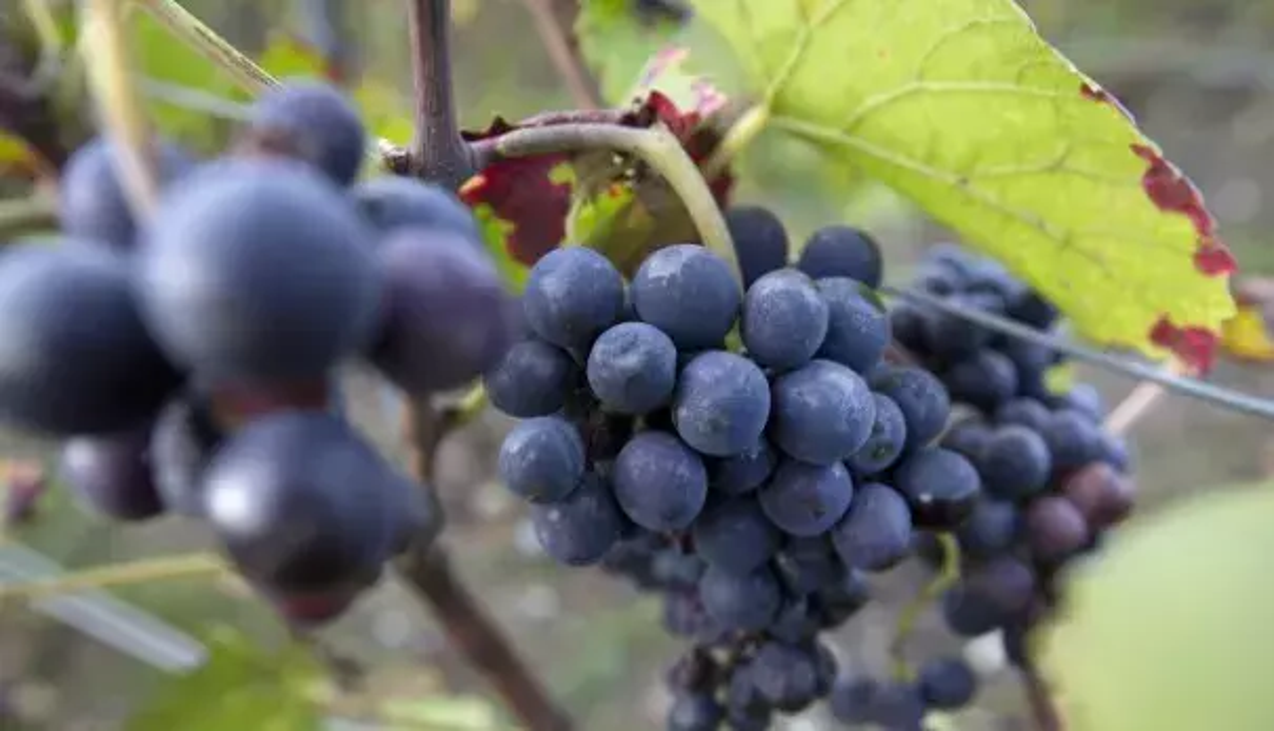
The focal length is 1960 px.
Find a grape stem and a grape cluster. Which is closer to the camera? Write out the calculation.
Grape stem: at (634, 146), depth ≈ 32.8 cm
Grape cluster: at (1013, 447), depth ≈ 37.4 cm
Depths: 32.8 < 37.4
Answer: grape stem
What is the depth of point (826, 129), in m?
0.38
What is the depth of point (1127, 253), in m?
0.37
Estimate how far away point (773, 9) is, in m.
0.36
